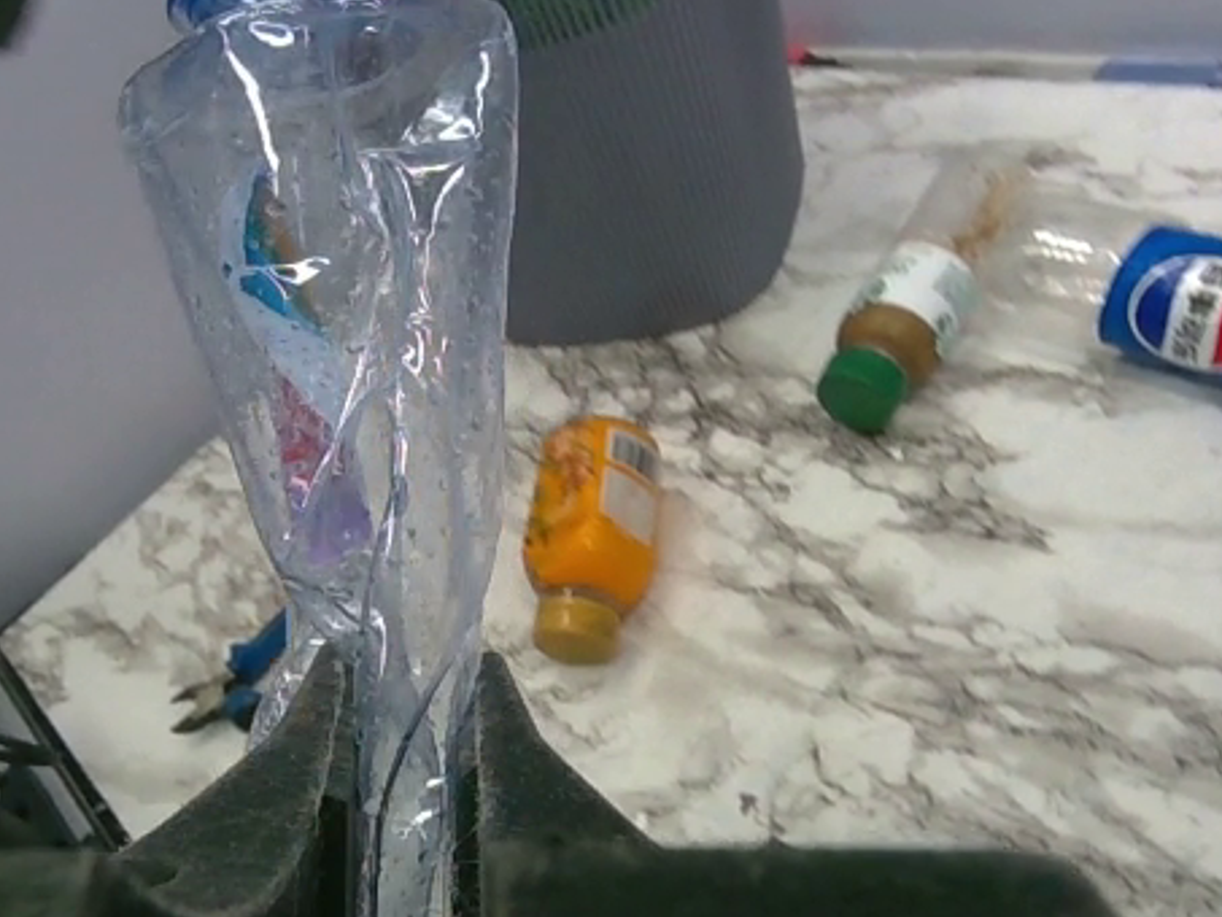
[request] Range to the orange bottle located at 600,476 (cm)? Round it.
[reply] About 51 centimeters
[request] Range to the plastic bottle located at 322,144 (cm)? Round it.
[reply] About 12 centimeters
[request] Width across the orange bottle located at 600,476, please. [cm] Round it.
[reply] About 6 centimeters
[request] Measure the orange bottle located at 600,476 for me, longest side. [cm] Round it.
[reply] About 12 centimeters
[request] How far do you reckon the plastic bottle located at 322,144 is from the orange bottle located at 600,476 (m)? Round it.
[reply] About 0.40 meters
